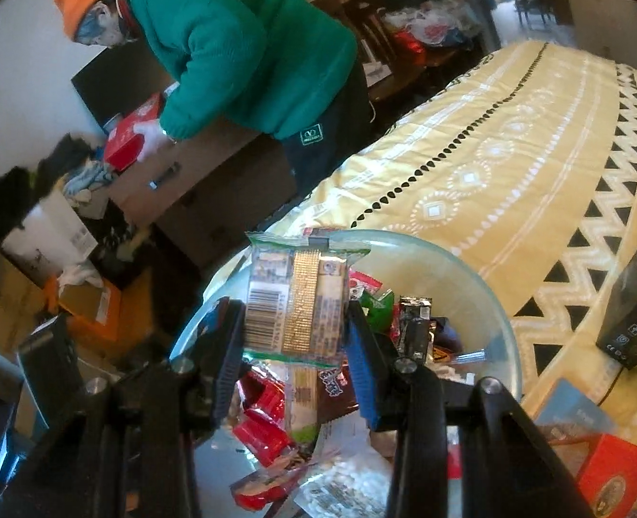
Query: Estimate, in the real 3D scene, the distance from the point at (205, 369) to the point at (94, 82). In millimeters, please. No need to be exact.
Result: 1323
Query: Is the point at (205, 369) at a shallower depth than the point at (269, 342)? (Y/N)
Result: Y
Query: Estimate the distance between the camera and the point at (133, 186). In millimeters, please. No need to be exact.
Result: 715
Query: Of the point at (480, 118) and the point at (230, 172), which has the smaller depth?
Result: point at (480, 118)
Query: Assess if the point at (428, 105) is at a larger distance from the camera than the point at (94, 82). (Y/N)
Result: N
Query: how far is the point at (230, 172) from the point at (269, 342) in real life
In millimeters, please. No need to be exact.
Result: 1032
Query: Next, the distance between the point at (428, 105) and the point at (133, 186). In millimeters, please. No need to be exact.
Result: 844
